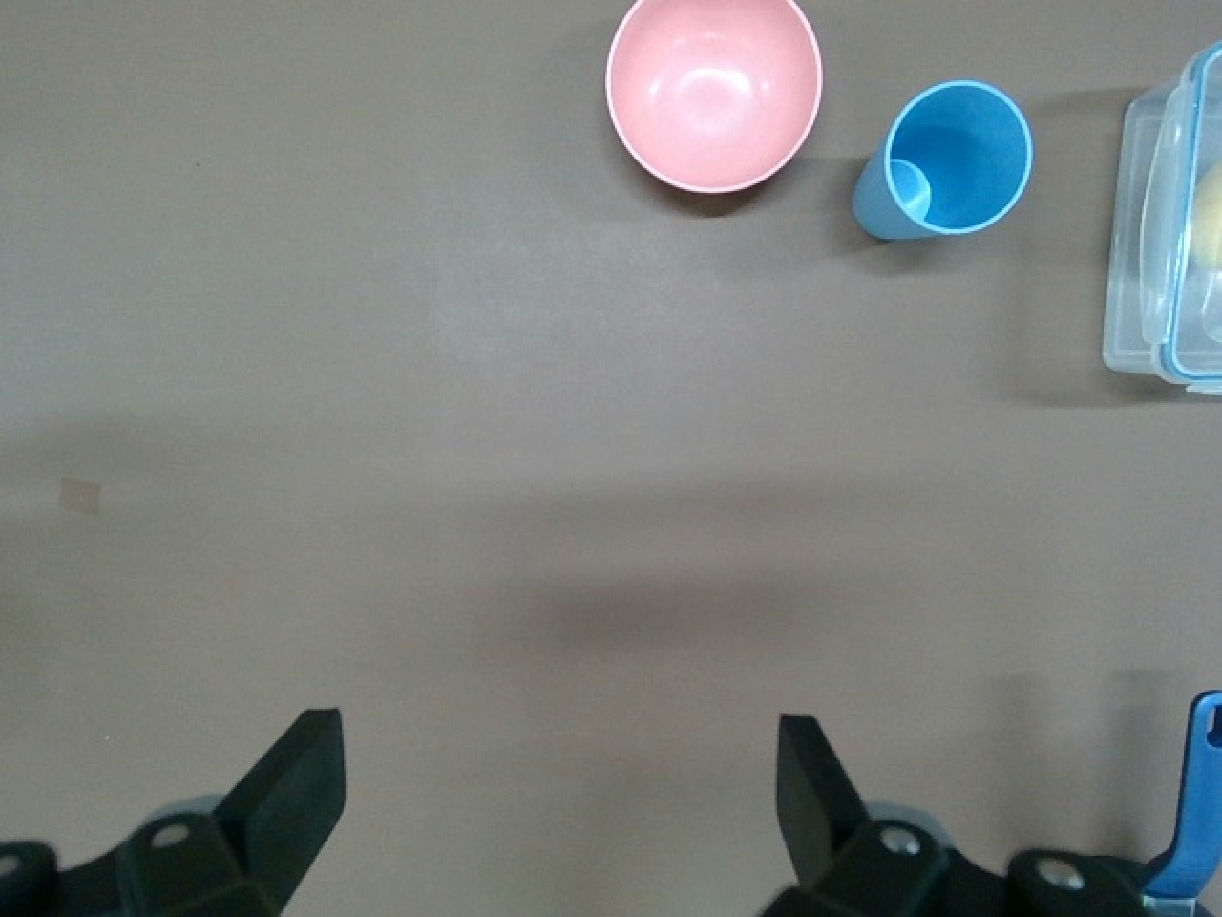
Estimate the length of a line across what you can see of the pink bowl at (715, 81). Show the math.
Actual span ~ 13.4 cm
Edges: (608, 96), (820, 96)
Span in pixels = 820 - 608 = 212 px
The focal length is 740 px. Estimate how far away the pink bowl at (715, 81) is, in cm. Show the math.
Depth = focal length * actual span / span in pixels = 740 * 13.4 / 212 = 46.8 cm
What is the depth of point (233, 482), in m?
0.550
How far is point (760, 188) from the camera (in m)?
0.518
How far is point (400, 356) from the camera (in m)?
0.536
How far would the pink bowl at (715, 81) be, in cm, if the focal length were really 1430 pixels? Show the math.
Depth = focal length * actual span / span in pixels = 1430 * 13.4 / 212 = 90.4 cm
